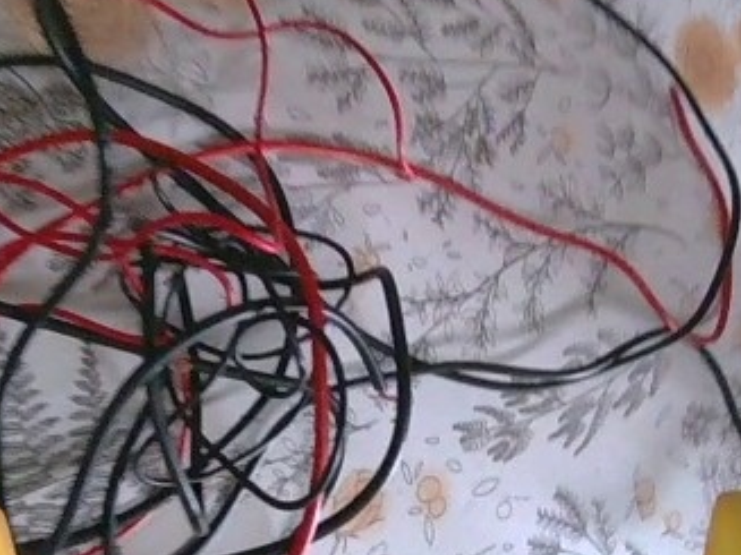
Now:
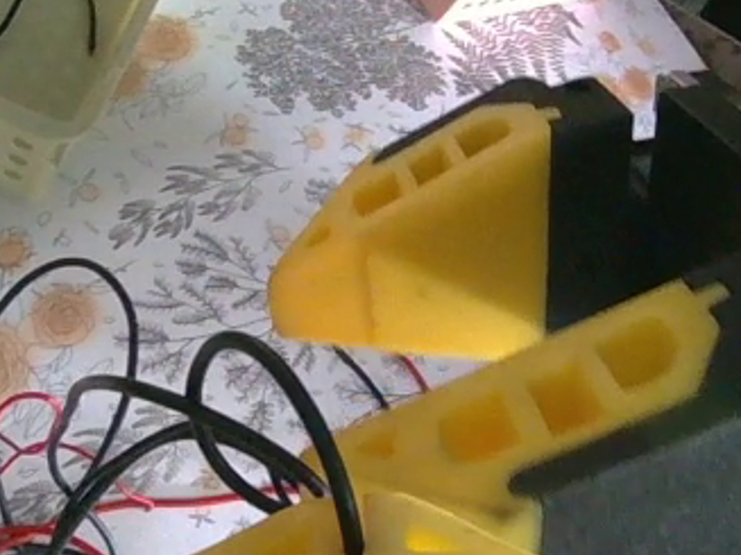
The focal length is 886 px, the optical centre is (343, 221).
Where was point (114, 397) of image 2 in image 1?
[262, 106]
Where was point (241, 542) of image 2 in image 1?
moved
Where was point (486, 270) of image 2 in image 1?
out of view
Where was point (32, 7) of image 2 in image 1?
out of view
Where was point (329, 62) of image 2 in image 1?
out of view
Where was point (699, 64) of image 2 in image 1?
out of view
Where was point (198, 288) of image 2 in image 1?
out of view
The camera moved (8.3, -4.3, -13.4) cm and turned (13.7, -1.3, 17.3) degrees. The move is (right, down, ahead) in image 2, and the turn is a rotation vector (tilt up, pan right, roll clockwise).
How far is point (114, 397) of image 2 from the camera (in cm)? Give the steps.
In image 1: (262, 106)
Lens distortion: small
Without the rotation = (262, 106) rotated by (-13.7, 1.3, -17.3) degrees = (283, 342)
Disparity in x = 283 − 114 = 169 px
Pixels from centre = 283 − 343 = -60 px
Depth = (focal length × move right − pixels from centre × move ahead) / disparity = (886 × 8.3 − (-60) × (-13.4)) / 169 = (7353.8 − 804) / 169 = 6549.8 / 169 = 38.8 cm
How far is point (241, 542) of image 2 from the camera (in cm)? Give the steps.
In image 1: it moved, so can't triangulate
Depth by eye ≈ 8.1 cm
